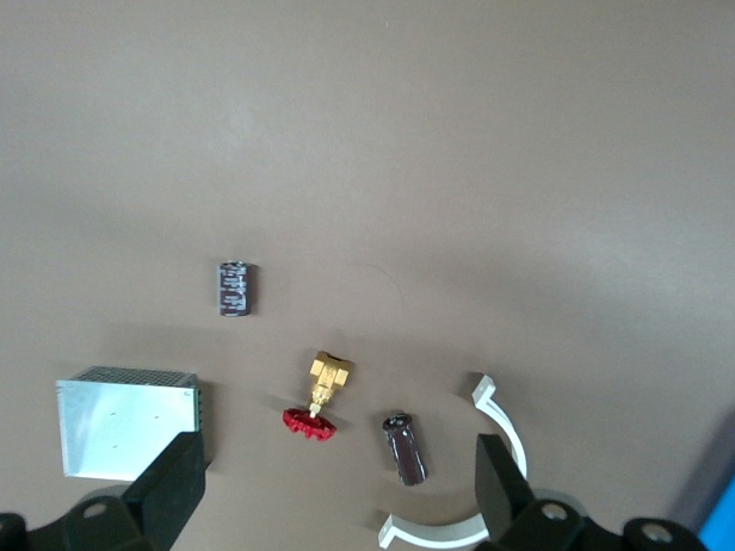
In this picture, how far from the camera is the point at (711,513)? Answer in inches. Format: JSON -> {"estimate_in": 17.8}
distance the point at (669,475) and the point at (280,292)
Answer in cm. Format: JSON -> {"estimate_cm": 42.2}
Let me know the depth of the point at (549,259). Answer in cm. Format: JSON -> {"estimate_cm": 42.1}
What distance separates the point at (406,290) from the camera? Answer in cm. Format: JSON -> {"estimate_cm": 43.2}
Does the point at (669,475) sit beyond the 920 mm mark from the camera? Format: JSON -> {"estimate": false}
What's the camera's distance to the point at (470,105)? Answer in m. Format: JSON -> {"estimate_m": 0.404}
